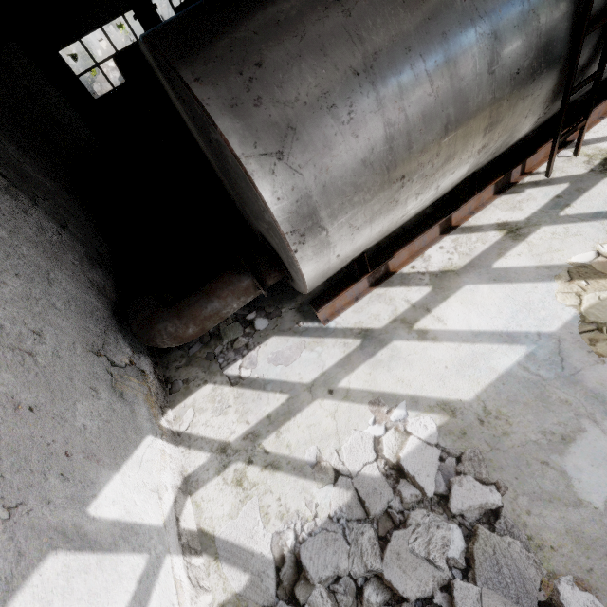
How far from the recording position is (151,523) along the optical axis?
302 cm

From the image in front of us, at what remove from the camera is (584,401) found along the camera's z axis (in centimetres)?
299

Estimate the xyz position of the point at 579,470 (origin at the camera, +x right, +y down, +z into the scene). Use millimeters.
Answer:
(2455, 1487, 2695)

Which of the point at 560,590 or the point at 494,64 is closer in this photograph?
the point at 560,590

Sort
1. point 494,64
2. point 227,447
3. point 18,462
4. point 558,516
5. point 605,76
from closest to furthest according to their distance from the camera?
point 18,462, point 558,516, point 494,64, point 227,447, point 605,76

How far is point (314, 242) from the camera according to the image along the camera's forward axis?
131 inches

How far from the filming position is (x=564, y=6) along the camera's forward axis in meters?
3.26

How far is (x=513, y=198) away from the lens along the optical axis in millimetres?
4945

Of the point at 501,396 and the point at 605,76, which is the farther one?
the point at 605,76

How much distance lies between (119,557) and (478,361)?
3993 millimetres

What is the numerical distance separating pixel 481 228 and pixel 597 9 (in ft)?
8.51

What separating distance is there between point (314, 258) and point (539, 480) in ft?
9.90

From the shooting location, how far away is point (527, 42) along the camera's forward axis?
3.26 meters

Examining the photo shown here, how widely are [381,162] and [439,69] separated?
3.32 feet

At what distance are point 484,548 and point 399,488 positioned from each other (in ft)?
2.55

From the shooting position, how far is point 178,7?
9227mm

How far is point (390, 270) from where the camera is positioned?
16.1ft

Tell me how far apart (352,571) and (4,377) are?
3.53 metres

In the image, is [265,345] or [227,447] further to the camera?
[265,345]

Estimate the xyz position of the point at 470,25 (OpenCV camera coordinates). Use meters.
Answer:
(1.64, -2.73, 2.98)

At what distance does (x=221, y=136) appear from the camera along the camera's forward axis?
104 inches

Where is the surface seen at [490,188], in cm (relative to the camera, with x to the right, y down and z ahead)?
(308, -189, 499)

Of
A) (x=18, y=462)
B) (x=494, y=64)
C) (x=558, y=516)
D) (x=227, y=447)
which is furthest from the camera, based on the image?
(x=227, y=447)
